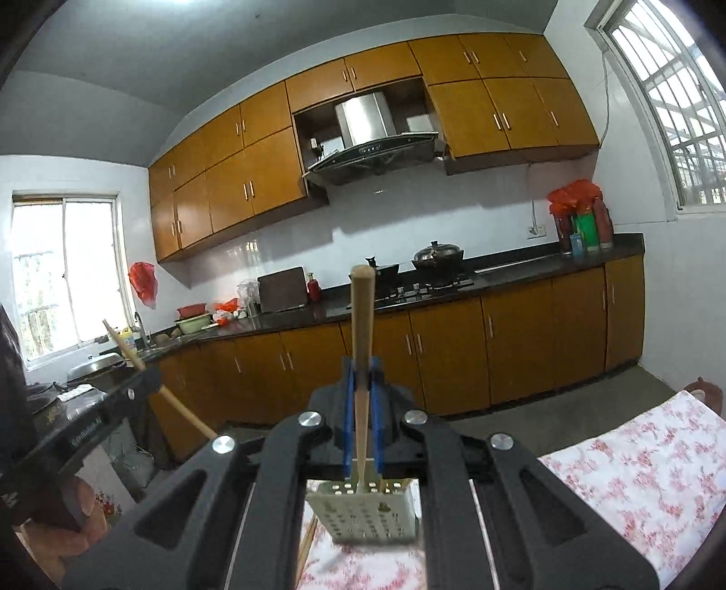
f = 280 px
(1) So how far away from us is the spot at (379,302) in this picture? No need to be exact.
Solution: 1.49 meters
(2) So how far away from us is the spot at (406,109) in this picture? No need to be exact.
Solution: 1.70 meters
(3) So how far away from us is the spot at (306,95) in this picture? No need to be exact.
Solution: 1.48 meters
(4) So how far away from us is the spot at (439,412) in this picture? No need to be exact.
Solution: 1.45 meters
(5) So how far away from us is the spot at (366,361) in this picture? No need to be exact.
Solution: 0.11 meters
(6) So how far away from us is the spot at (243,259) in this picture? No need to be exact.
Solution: 2.21 meters
